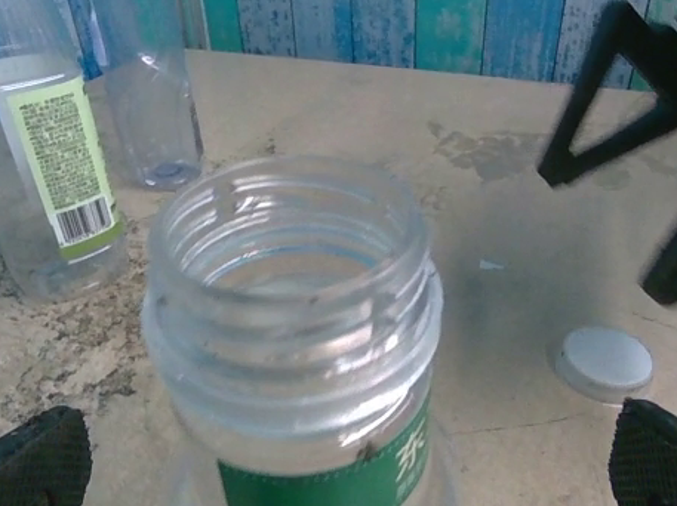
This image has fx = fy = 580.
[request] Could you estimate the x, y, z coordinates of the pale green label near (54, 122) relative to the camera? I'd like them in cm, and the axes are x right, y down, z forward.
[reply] -13.4, -5.2, 26.5
